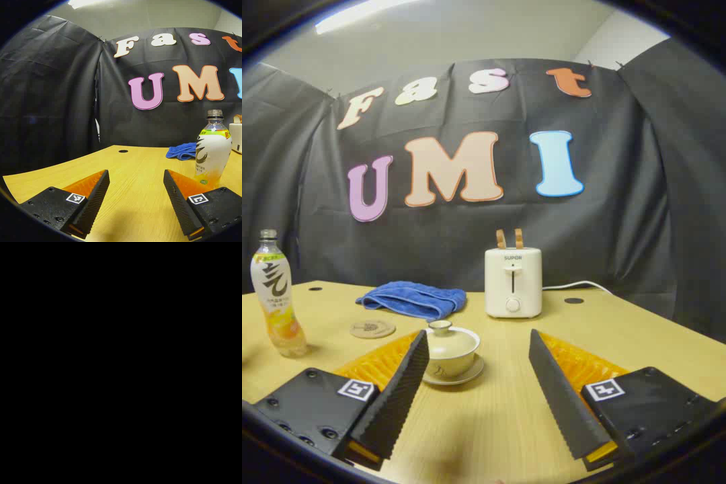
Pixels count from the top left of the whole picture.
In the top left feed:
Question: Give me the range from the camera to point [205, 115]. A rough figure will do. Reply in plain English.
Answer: The camera is 62 cm from point [205, 115].

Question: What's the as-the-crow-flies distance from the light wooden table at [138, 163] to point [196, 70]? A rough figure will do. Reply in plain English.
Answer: Best guess: 83 cm.

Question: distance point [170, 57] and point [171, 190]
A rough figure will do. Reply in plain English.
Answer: Somewhere around 100 cm.

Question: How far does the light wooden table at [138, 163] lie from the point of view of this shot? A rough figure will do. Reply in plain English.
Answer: I'd say 44 cm.

